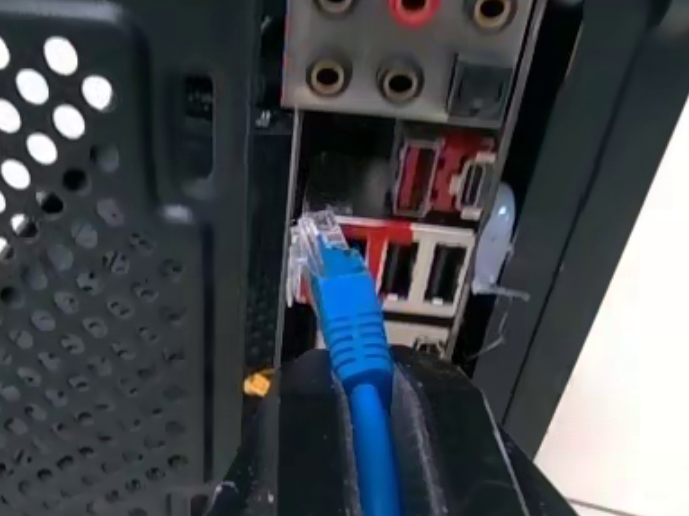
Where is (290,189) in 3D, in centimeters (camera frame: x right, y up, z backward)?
(-1.0, 1.2, -12.5)

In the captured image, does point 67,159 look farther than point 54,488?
No

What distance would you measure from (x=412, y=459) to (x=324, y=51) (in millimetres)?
68

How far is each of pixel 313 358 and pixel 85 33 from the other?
0.062m

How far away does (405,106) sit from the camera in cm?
11.9

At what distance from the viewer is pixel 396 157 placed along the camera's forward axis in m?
0.125

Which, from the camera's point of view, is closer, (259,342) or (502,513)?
(502,513)

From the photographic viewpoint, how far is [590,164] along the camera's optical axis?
12.3cm

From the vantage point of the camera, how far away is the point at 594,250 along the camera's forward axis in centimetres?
13.2

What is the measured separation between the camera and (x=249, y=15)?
108 mm

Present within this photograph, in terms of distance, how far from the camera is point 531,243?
0.427 ft

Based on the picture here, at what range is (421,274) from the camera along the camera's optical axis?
0.134 m

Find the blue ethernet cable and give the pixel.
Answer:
(351, 328)

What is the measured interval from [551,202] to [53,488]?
0.129 m

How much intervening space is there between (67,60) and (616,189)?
9.2 cm

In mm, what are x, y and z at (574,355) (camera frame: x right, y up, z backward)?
(46, -20, -145)

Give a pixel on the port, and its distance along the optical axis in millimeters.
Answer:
[396, 268], 134 millimeters

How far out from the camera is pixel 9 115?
114mm

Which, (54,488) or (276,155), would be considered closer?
(276,155)
